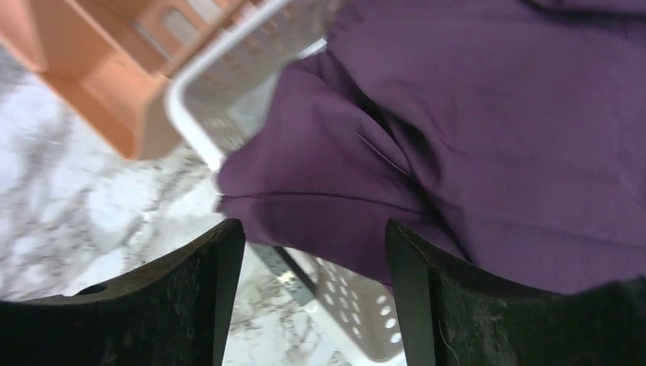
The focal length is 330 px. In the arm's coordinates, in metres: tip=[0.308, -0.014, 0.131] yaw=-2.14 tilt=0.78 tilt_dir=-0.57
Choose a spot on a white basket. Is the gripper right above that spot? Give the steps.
White basket: pixel (221, 91)
Spot straight below the gripper: (313, 223)
Gap right in the image ~ -0.061 m
Gap up in the image ~ 0.074 m
Image right, in the arm's axes = (cos(yaw), sin(yaw)) = (cos(-2.14), sin(-2.14)) = (-0.539, -0.842)
Image up, in the arm's axes = (-sin(yaw), cos(yaw)) = (0.842, -0.539)
Move = gap right * image right + gap up * image up = -0.061 * (-0.539, -0.842) + 0.074 * (0.842, -0.539) = (0.095, 0.011) m
Goal = tip + move = (0.308, -0.014) + (0.095, 0.011) = (0.403, -0.003) m
Distance to move = sqrt(0.095**2 + 0.011**2) = 0.096 m
Lined up (within 0.02 m)? 0.096 >= 0.02, so no
